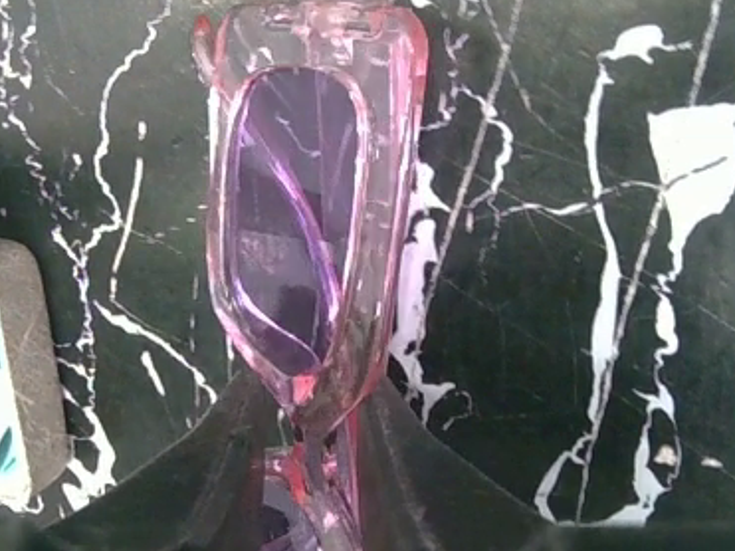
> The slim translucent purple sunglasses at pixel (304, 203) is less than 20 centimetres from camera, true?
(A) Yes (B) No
(A) Yes
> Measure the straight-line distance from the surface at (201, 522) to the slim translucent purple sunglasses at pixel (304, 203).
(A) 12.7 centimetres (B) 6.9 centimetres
(B) 6.9 centimetres
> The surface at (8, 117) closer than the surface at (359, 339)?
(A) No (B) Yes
(A) No
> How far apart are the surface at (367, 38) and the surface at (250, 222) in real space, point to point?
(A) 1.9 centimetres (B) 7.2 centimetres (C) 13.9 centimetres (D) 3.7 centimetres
(D) 3.7 centimetres
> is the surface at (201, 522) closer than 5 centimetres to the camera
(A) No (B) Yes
(A) No
